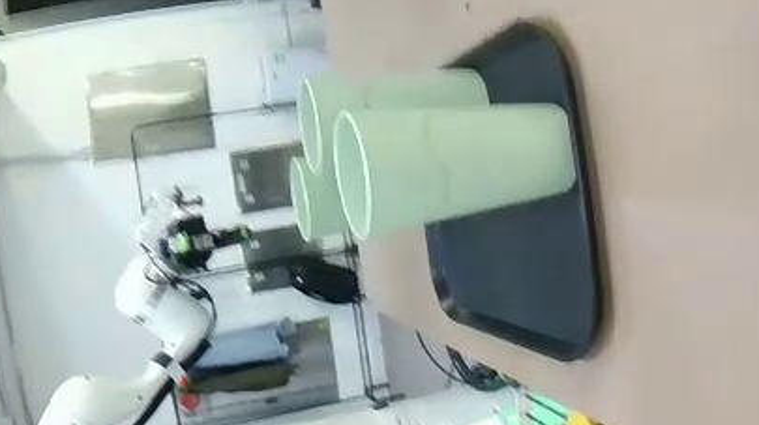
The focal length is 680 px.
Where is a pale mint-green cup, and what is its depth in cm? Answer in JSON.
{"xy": [413, 167], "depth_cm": 41.5}
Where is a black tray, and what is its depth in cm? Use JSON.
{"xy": [514, 268], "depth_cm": 58.2}
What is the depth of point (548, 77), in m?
0.463
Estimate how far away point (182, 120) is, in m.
4.242
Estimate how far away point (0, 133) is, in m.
4.119
